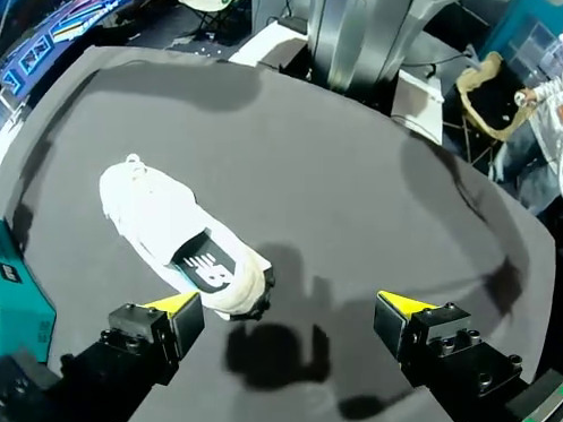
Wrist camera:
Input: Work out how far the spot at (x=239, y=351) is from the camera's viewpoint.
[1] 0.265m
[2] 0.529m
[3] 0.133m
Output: [1] 0.265m
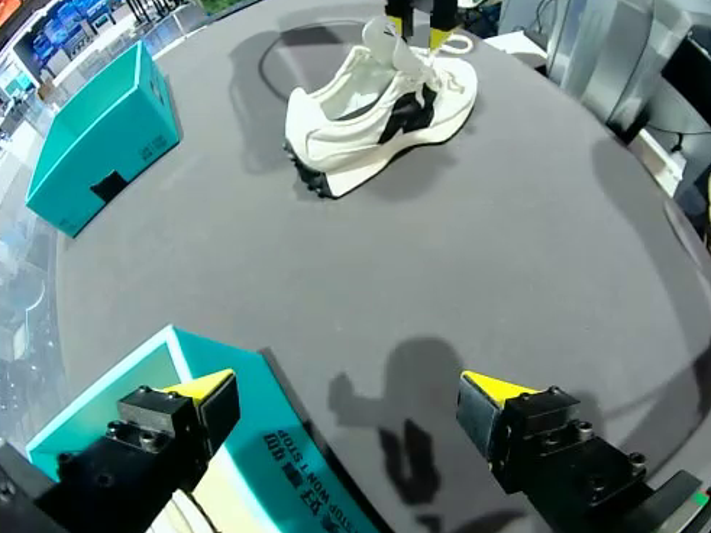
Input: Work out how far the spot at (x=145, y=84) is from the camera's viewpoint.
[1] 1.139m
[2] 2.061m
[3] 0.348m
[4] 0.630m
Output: [3] 0.348m
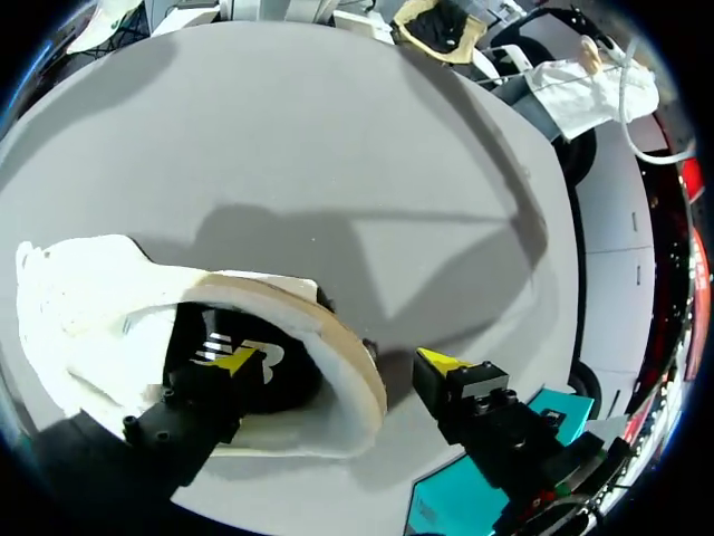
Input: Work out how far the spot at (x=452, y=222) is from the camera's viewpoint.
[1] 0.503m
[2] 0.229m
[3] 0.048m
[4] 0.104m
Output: [2] 0.229m
